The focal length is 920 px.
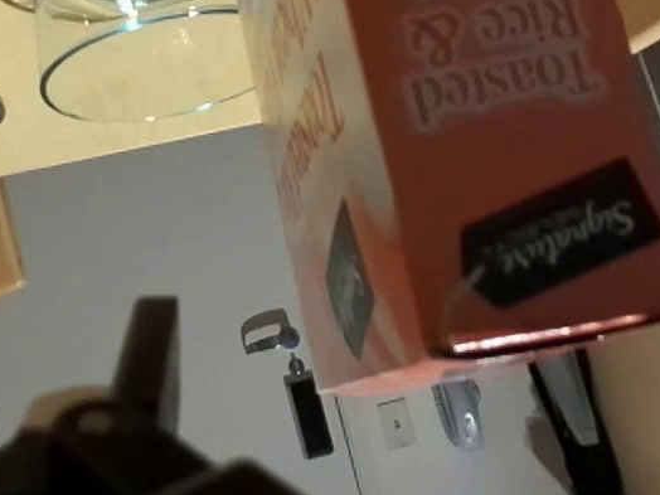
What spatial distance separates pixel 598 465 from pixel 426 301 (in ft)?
6.64

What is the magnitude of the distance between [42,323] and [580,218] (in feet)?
7.11

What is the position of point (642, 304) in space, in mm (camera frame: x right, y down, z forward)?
(51, 9, 157)

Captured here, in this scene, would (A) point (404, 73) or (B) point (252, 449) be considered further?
(B) point (252, 449)

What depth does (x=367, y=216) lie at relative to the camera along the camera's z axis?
0.573 feet

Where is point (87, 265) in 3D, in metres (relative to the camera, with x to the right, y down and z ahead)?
(-0.595, 0.044, 2.226)

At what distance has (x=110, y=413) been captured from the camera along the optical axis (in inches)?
4.51

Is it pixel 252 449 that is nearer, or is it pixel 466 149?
pixel 466 149

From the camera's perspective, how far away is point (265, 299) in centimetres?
226.5

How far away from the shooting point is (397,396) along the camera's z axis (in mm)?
2260

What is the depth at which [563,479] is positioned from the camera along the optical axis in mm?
2163

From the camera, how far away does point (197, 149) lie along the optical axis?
232.1 centimetres

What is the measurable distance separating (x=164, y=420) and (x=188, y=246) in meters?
2.16

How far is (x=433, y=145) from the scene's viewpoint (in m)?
0.16

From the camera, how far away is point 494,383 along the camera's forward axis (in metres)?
2.28

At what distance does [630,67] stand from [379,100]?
0.145 feet

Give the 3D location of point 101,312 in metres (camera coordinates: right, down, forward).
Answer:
(-0.556, 0.159, 2.208)

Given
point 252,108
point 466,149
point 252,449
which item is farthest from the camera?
point 252,449

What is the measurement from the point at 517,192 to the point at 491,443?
2176 mm

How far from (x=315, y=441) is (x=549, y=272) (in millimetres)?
2097

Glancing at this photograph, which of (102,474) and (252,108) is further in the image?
(252,108)

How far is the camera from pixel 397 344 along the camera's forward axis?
0.558 ft

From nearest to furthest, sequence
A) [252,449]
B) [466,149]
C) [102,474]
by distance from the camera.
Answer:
1. [102,474]
2. [466,149]
3. [252,449]
